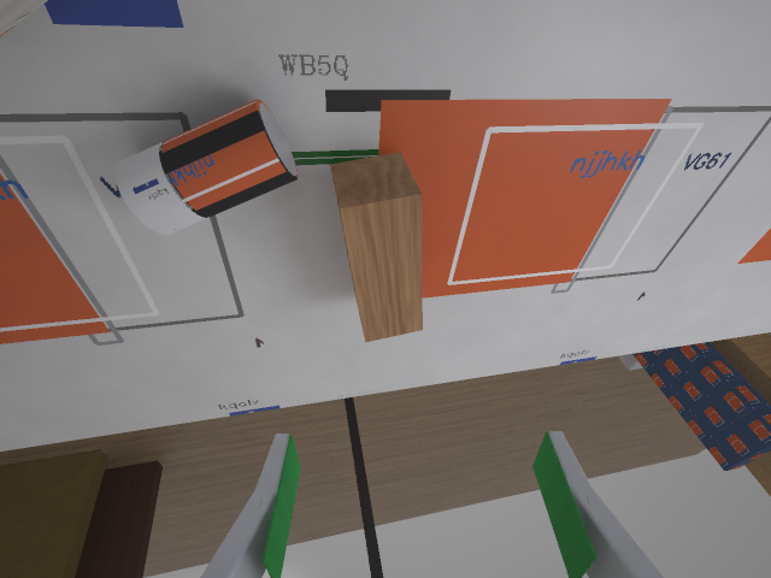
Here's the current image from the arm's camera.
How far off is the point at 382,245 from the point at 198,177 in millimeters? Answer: 80 millimeters.
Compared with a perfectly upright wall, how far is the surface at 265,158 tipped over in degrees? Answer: 81°.
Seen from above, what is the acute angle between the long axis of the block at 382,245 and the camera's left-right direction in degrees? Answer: 86°.
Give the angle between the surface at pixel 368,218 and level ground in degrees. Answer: 0°.
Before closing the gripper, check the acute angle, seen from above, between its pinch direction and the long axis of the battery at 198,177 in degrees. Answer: 18°.
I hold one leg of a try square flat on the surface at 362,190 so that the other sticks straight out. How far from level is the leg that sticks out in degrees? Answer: 0°.
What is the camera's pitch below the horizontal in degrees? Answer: 43°.
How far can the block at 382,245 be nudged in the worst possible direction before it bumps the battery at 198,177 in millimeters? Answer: 16 millimeters.
